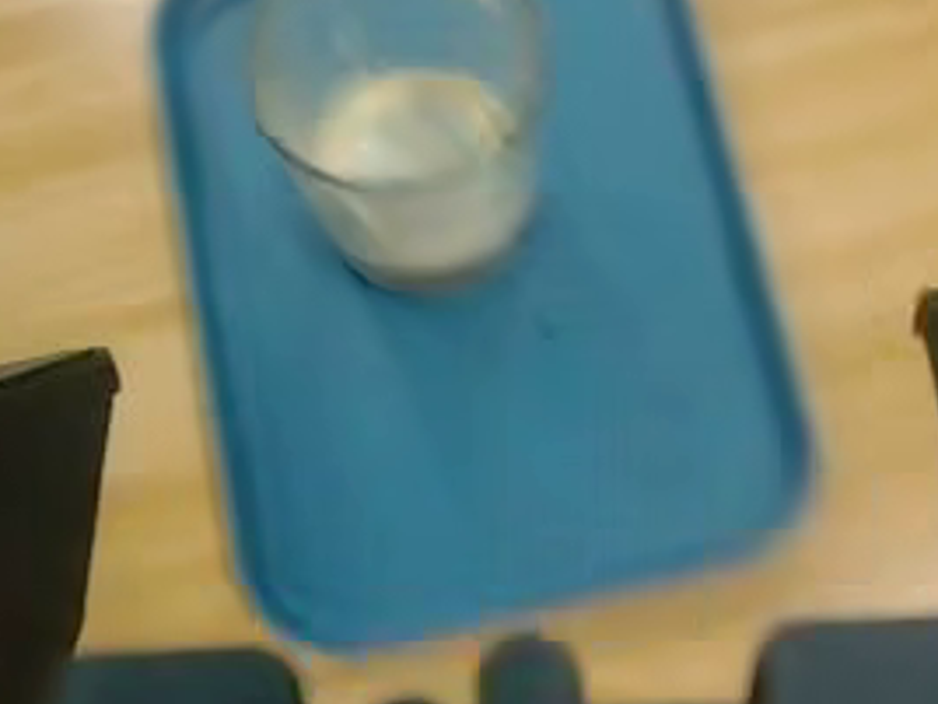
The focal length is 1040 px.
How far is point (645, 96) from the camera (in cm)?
33.1
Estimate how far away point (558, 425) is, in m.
0.311
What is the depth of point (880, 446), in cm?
30.6
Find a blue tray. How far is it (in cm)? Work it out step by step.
Position in the image: (544, 432)
Edges: (201, 317), (736, 191)
Span in the image = √((736 − 201)² + (317 − 191)²) = 550 px
Actual span ≈ 17.0 cm
Distance from the camera = focal length × actual span ÷ span in the image = 1040 × 17.0 ÷ 550 = 32.1 cm
